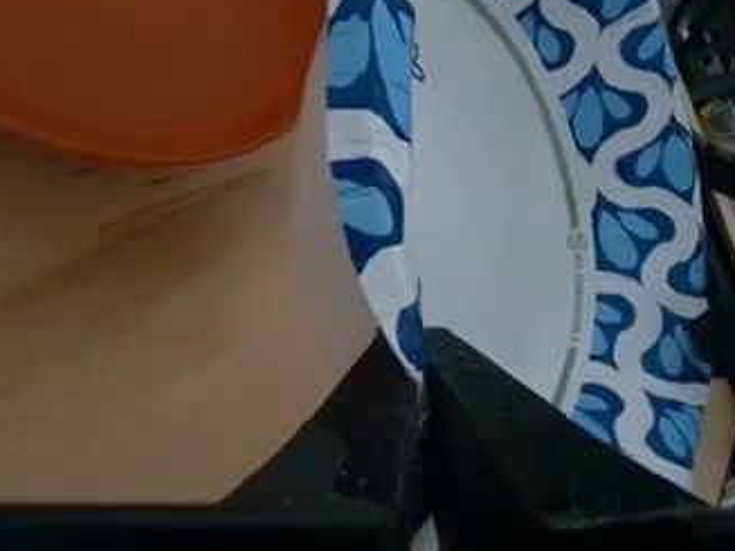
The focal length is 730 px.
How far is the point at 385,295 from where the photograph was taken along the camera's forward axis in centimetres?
9.3

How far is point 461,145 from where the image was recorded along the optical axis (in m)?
0.171

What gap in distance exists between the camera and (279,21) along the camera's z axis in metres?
0.255

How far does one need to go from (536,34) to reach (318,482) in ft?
0.496

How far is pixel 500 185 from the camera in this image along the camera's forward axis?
180 mm

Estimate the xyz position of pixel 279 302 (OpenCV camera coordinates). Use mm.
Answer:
(-30, 9, 248)

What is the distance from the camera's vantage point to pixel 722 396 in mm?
571

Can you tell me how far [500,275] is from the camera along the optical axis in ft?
0.587

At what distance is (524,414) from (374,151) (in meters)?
0.038

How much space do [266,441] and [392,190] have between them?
157mm

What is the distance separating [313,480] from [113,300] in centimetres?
15.4

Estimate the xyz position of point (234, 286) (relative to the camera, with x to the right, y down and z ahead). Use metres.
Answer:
(-0.043, 0.003, 0.234)

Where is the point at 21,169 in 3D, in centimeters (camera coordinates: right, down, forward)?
(-9.1, -2.8, 18.8)

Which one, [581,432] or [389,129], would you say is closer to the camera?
[581,432]

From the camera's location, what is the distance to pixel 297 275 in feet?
0.839

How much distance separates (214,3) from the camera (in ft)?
0.782

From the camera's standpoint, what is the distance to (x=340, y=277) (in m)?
0.273

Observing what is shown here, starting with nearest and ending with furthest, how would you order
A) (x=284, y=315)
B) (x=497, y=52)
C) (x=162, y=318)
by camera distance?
(x=497, y=52)
(x=162, y=318)
(x=284, y=315)

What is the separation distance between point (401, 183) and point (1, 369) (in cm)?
12.9

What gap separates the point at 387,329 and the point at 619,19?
0.426 ft

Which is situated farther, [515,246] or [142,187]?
[142,187]

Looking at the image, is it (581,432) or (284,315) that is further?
(284,315)

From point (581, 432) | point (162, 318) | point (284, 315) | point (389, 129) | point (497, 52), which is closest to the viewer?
point (581, 432)
